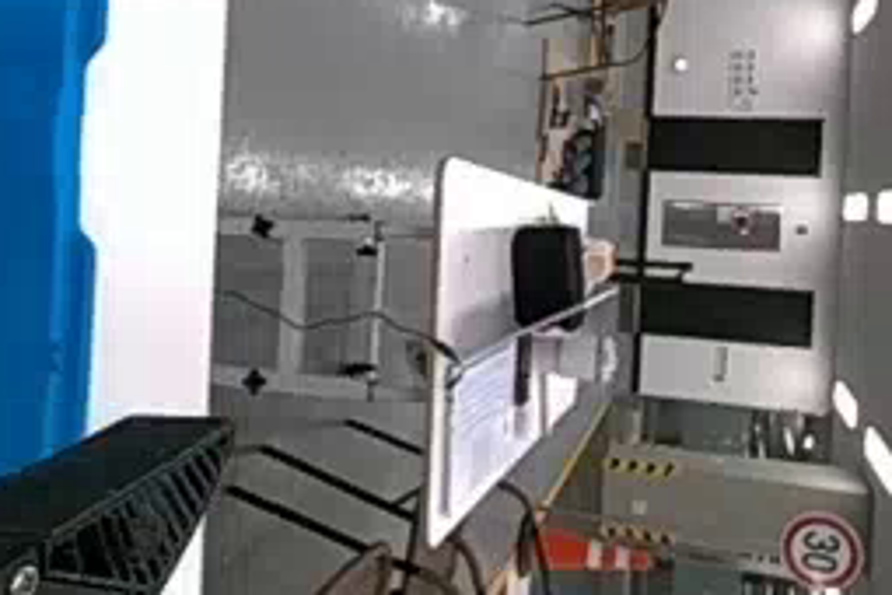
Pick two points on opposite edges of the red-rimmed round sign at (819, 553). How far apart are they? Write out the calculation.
Physical size ≈ 43.2 cm
Endpoints: (785, 553), (862, 553)
Size in pixels = 862 − 785 = 77 px
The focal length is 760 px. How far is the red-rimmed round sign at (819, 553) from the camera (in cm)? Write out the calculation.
Distance from the camera = focal length × physical size ÷ size in pixels = 760 × 43.2 ÷ 77 = 426.4 cm
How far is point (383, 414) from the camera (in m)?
2.622
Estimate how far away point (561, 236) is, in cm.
149.4
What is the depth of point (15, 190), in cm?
31.3
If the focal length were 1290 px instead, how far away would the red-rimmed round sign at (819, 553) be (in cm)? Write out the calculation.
Distance from the camera = focal length × physical size ÷ size in pixels = 1290 × 43.2 ÷ 77 = 723.7 cm
